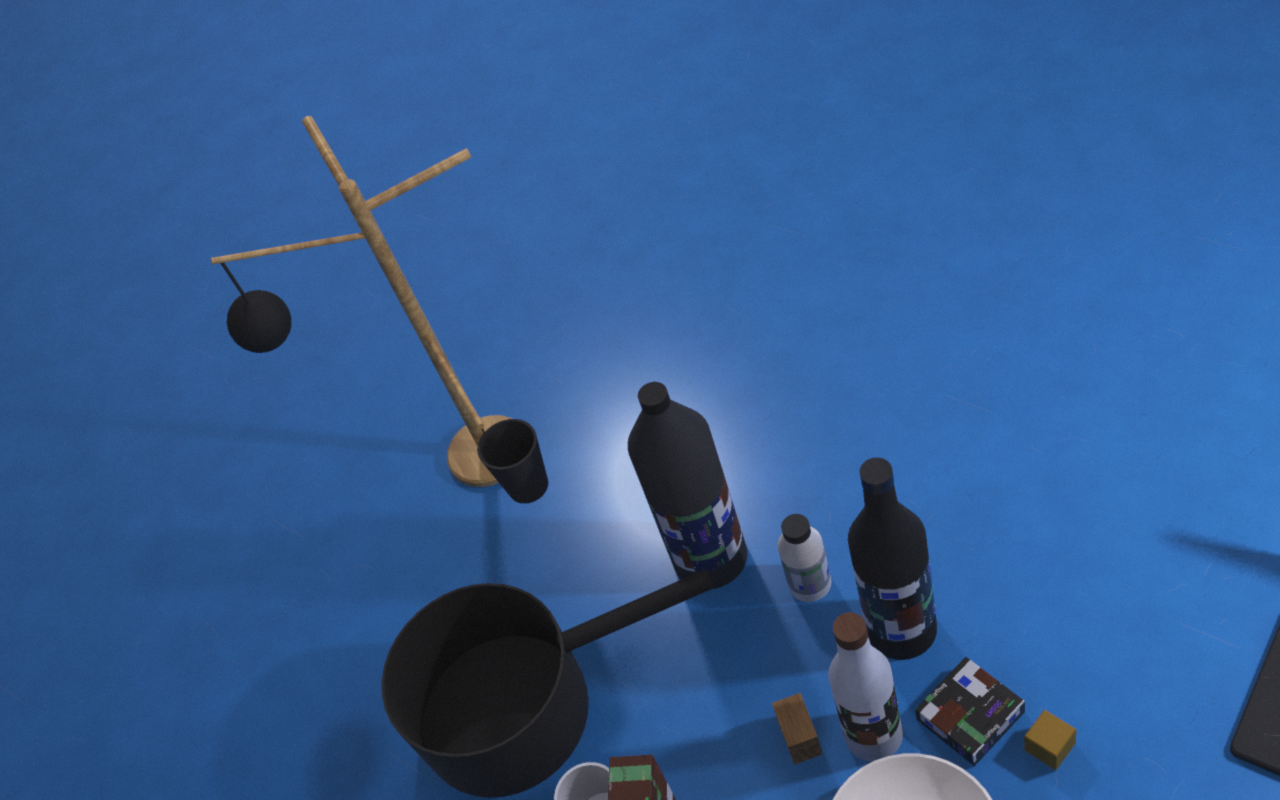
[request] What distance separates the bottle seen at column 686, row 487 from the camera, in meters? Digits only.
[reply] 1.43
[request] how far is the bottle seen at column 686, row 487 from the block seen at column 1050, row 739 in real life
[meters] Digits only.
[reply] 0.43
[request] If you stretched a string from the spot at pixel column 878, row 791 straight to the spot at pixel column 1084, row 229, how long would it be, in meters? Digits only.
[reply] 0.80
